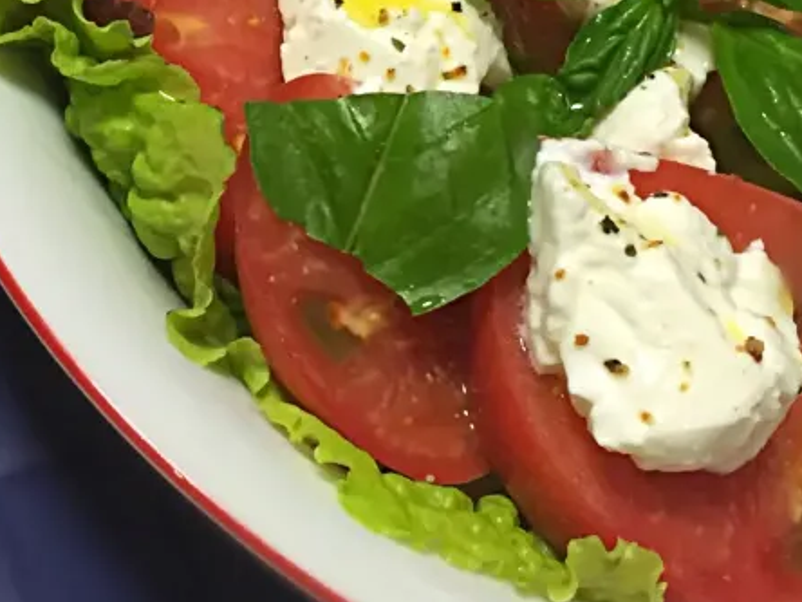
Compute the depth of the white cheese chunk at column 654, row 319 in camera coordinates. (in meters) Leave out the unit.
0.363
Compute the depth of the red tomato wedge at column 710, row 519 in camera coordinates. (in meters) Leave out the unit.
0.367
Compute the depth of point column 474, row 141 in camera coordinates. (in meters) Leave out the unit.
0.372
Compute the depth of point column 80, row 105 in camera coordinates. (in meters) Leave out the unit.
0.390
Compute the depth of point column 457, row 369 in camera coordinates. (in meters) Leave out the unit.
0.382
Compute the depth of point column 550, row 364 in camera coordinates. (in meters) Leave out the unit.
0.368
